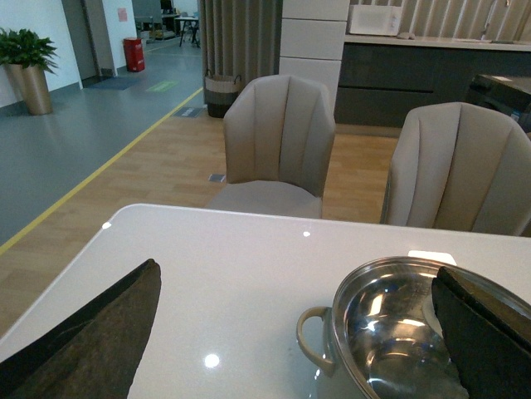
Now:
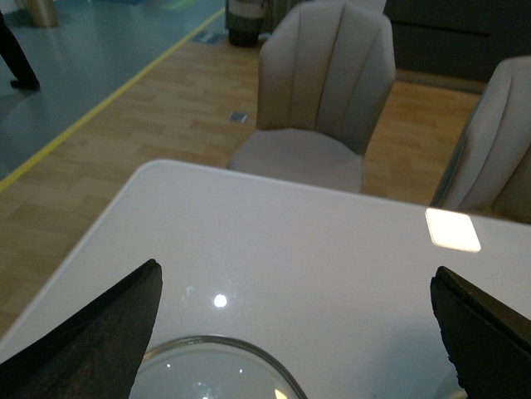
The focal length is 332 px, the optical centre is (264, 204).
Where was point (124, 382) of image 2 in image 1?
on the gripper
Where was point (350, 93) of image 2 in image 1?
[303, 145]
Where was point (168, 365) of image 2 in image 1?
hidden
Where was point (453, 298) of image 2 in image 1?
on the gripper
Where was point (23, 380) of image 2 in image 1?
on the gripper
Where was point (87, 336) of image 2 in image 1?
on the gripper
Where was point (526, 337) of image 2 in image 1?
on the gripper
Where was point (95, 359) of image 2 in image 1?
on the gripper
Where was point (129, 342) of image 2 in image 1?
on the gripper
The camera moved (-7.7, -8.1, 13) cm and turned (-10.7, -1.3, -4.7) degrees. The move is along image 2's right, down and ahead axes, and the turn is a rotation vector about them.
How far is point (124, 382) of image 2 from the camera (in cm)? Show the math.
Same point in image 1: it moves with the camera, so can't triangulate
Depth ~ 7.9 cm
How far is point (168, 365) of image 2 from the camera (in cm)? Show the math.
Same point in image 1: hidden, so can't triangulate
Depth ~ 40.6 cm
